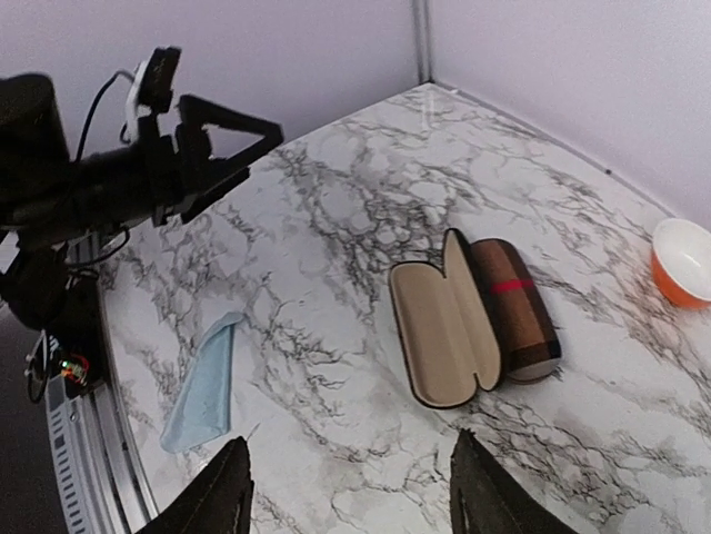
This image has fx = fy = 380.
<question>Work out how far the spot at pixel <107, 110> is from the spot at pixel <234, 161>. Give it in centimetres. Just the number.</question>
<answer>41.3</answer>
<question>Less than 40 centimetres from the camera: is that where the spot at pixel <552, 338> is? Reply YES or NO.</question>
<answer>YES</answer>
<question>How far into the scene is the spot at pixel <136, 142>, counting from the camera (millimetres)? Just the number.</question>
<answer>227</answer>
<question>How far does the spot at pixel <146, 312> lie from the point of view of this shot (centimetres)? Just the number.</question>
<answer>44.1</answer>
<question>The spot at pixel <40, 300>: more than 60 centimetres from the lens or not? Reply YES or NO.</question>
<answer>NO</answer>
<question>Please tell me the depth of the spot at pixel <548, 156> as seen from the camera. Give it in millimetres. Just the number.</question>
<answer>517</answer>
